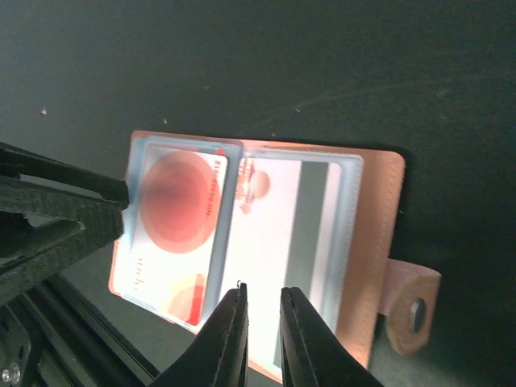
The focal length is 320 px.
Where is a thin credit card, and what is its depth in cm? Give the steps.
Location: (284, 210)
Edge pixels: (260, 364), (292, 160)
Apparent size = √((292 − 260)² + (364 − 160)²) = 206 px
Actual size ≈ 8.8 cm
Distance from the camera = focal length × actual size / apparent size = 320 × 8.8 / 206 = 13.7 cm
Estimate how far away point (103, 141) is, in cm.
22.6
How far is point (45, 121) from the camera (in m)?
0.27
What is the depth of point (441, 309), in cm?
11.2
